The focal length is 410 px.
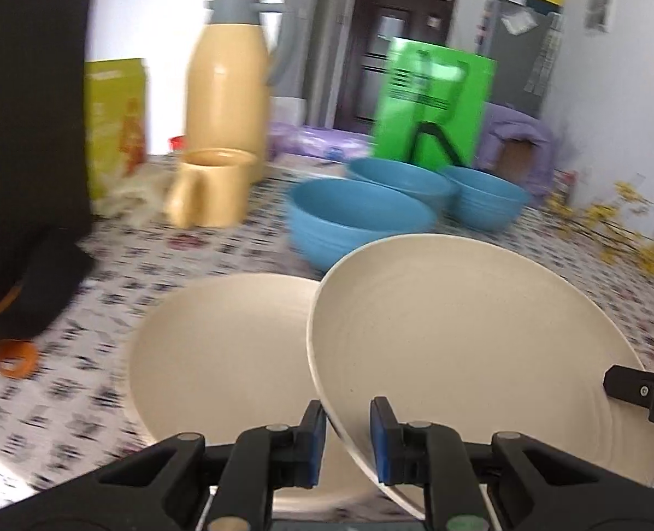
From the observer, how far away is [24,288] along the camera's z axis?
29.7cm

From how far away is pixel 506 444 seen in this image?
0.08 metres

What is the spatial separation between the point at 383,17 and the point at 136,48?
2914 millimetres

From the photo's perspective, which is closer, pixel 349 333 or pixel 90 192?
pixel 349 333

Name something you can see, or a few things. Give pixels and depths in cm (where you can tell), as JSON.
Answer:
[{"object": "yellow thermos jug", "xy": [228, 70], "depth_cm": 52.0}, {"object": "orange ring", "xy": [15, 363]}, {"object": "green bag", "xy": [431, 103], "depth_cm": 63.9}, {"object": "yellow mug", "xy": [210, 187], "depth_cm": 44.8}, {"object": "large cream plate", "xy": [473, 349], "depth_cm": 21.5}]

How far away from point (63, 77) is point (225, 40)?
0.848 feet

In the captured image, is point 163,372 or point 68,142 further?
point 68,142

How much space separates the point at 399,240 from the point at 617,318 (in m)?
0.39

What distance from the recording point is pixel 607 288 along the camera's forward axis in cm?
50.3

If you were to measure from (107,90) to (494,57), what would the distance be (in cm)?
308.3

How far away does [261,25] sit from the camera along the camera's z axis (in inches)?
20.52

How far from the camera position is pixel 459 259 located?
24.6 centimetres

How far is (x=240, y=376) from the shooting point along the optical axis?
10.24 inches

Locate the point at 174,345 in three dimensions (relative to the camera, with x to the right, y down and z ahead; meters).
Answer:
(-0.101, 0.051, 0.252)

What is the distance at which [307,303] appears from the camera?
0.31 meters

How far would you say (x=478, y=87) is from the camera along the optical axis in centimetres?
60.8

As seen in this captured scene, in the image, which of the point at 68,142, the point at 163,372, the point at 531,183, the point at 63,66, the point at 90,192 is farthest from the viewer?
the point at 531,183

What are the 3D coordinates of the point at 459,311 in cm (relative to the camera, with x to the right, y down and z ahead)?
(7.7, 2.6, 22.9)
